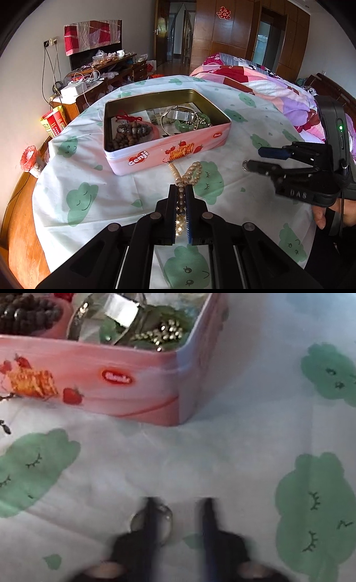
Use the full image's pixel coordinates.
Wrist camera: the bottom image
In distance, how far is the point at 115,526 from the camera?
14.0 centimetres

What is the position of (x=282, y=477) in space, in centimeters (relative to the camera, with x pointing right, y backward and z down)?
(5.1, -15.2, 2.0)

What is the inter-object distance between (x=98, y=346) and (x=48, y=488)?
0.239 feet

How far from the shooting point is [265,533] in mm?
136

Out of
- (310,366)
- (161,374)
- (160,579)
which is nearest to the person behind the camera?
(160,579)

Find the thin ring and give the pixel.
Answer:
(168, 523)

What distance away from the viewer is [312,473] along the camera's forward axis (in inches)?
6.01

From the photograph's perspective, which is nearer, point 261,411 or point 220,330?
point 261,411

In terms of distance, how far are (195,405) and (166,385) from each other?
3.3cm

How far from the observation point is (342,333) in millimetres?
226

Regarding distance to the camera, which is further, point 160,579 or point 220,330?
point 220,330

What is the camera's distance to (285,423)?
174 millimetres

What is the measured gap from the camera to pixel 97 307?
22.1cm

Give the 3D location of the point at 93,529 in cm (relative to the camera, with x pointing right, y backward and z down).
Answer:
(-3.8, -13.9, 4.1)

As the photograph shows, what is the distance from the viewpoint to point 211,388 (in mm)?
192

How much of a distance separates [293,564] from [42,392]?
0.16 meters

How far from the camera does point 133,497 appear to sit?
149 mm

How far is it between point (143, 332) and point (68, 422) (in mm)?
73
